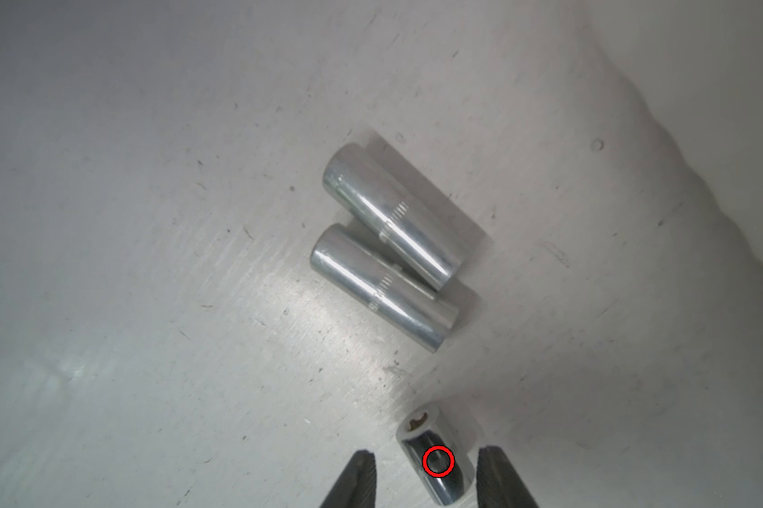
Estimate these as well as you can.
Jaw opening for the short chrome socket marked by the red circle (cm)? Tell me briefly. Around 1.8 centimetres, I'd say.
